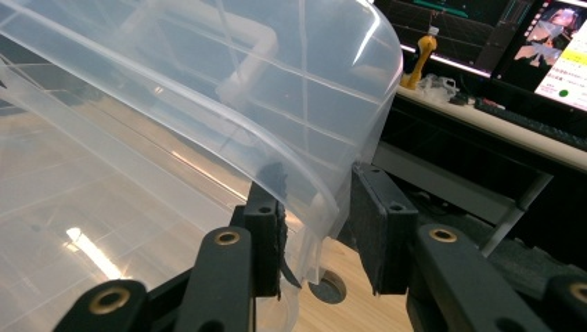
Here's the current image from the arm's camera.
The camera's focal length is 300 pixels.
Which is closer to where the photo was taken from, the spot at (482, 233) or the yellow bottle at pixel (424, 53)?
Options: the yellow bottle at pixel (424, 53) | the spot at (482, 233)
the yellow bottle at pixel (424, 53)
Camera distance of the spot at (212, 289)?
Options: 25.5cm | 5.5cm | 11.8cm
5.5cm
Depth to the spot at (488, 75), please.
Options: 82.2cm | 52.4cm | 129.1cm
129.1cm
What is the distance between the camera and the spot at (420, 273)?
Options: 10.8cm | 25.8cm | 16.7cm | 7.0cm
7.0cm
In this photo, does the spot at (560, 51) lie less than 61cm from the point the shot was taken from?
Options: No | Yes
No
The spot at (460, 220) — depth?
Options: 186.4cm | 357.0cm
186.4cm
